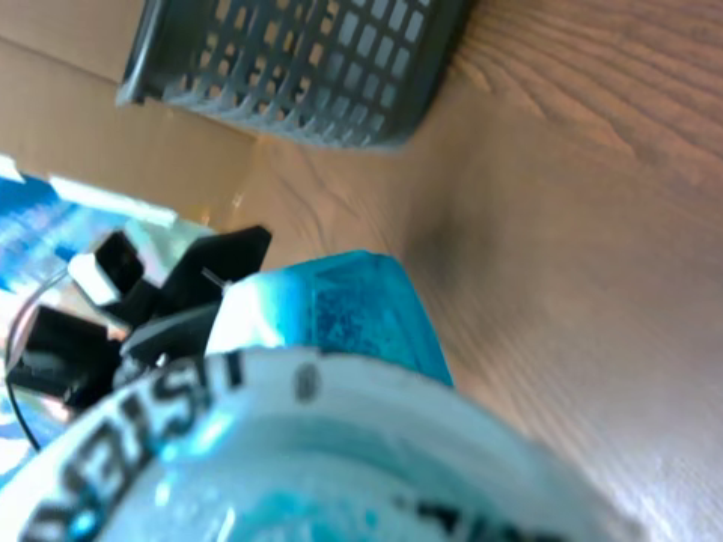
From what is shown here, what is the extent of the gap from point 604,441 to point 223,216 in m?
0.834

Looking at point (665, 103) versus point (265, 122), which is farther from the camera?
point (265, 122)

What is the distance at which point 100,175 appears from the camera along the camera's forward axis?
0.849 m

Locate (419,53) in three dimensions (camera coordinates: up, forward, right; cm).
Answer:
(21.5, 48.8, 5.6)

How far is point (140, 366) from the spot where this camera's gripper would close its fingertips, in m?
0.261

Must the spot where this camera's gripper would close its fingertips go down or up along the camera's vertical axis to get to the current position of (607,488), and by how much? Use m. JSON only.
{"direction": "down", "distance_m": 0.087}

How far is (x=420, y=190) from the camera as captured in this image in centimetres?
49.0

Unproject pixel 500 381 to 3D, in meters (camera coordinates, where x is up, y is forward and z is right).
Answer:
(-0.079, 0.360, 0.098)

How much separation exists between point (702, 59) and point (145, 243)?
91.6cm

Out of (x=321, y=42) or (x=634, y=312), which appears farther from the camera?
(x=321, y=42)

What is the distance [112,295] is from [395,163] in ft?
1.065

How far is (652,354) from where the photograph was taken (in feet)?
0.933

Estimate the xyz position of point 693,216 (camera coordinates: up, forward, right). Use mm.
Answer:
(30, 286, 182)

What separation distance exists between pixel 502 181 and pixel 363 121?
0.158 meters

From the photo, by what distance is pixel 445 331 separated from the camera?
0.416m

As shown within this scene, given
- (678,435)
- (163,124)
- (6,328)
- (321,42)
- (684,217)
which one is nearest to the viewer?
(678,435)

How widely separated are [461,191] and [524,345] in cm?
15.4

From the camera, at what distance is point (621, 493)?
0.280 metres

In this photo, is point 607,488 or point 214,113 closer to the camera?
point 607,488

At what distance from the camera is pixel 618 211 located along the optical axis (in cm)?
32.2

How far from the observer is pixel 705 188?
0.934 feet

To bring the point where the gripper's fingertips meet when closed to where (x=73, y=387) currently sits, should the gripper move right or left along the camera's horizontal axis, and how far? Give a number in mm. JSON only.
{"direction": "left", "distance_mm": 223}

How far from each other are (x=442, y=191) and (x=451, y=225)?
0.039m

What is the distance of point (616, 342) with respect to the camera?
11.90 inches

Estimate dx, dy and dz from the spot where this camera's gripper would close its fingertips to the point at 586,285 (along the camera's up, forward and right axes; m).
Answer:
(0.025, 0.231, 0.152)

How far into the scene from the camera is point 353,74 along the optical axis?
45.8cm

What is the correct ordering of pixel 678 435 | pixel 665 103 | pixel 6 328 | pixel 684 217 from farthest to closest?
pixel 6 328, pixel 665 103, pixel 684 217, pixel 678 435
